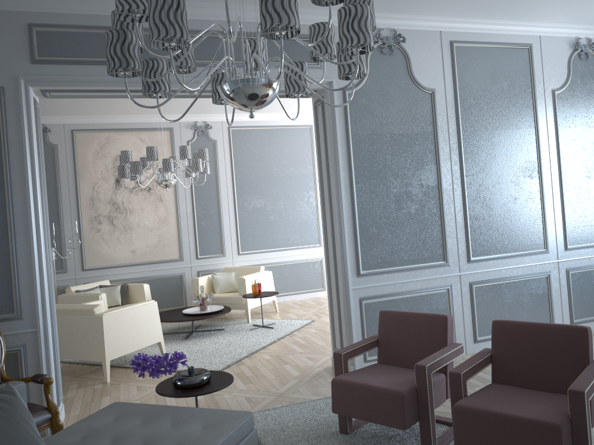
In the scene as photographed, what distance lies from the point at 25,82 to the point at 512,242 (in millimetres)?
3877

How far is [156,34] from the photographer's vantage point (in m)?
1.50

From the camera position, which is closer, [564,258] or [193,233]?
[564,258]

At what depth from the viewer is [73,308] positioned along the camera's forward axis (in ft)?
14.5

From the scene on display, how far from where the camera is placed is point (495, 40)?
4.38 meters

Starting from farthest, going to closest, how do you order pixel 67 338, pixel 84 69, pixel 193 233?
pixel 193 233, pixel 67 338, pixel 84 69

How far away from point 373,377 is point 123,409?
1.27 meters

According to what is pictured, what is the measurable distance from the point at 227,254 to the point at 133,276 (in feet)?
4.25

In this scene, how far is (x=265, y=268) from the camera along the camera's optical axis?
7439 millimetres

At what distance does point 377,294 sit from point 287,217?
373 cm

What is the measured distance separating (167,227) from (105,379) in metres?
3.04

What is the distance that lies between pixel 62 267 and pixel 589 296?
5959 millimetres

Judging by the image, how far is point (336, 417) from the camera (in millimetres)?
3102

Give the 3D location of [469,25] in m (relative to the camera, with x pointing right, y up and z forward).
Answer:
(1.44, 1.57, 4.29)

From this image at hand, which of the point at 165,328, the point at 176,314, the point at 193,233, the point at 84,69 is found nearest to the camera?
the point at 84,69

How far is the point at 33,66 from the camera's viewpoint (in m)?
3.24

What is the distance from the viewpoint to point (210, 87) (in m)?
3.61

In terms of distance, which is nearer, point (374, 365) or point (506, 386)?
point (506, 386)

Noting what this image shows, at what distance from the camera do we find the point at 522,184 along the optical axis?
14.5 feet

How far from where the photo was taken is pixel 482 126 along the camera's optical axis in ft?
14.2

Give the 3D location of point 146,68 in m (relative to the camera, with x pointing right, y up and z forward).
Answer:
(-0.61, 0.59, 2.08)

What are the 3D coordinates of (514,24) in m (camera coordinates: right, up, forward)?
(1.86, 1.62, 4.40)

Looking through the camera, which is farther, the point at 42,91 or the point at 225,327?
the point at 225,327
